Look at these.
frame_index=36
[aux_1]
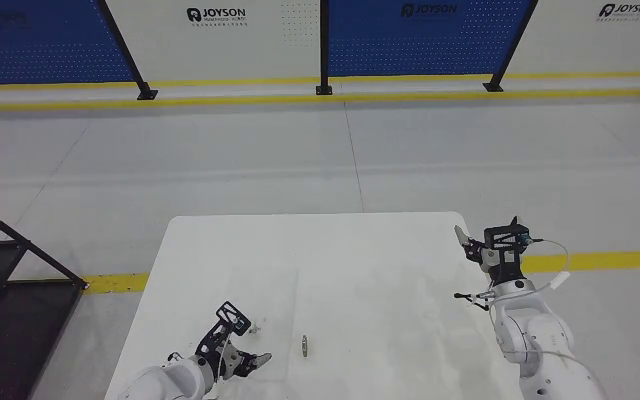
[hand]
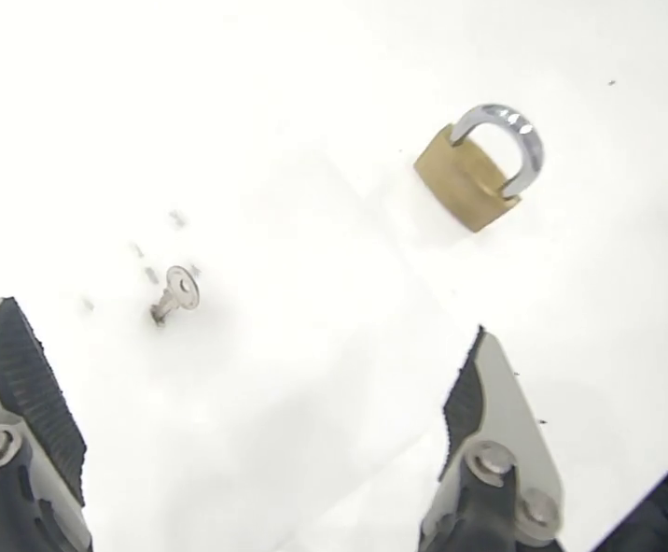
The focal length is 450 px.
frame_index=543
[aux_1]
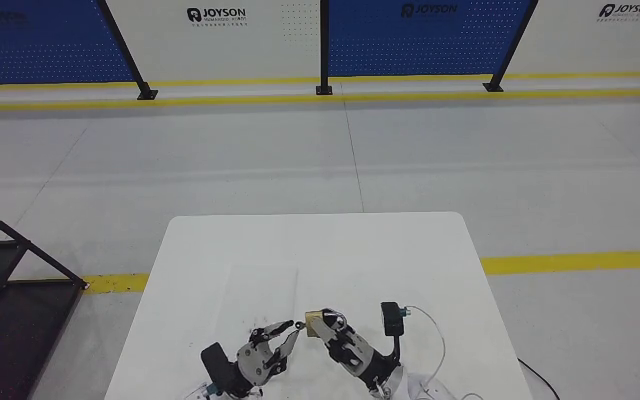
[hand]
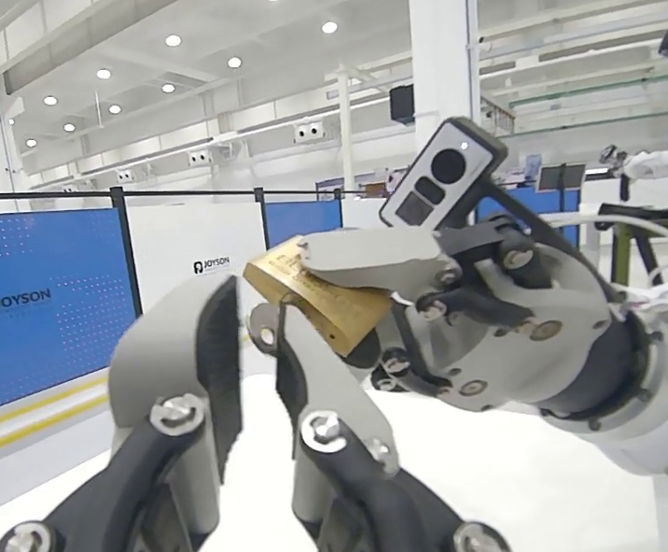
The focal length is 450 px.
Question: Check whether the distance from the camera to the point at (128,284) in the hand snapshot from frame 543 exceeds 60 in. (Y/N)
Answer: Y

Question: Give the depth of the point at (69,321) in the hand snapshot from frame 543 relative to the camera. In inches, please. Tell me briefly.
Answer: It's roughly 85.9 in from the lens.

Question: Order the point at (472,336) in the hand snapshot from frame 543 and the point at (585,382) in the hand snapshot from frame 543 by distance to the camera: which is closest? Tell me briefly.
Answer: It looks like the point at (472,336) in the hand snapshot from frame 543 is nearer.

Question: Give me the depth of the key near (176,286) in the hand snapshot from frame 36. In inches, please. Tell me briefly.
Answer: Approximately 7.4 in.

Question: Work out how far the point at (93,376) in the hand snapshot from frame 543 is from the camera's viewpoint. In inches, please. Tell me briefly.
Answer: It's roughly 90.5 in from the lens.

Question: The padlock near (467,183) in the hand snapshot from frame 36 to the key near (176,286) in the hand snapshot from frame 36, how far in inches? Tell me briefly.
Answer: That's roughly 5.2 in.

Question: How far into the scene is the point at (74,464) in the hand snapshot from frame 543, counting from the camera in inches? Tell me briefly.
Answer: Approximately 61.3 in.

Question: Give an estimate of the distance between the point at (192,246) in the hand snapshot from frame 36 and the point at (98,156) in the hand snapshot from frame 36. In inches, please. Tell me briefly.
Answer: That's roughly 2.5 in.

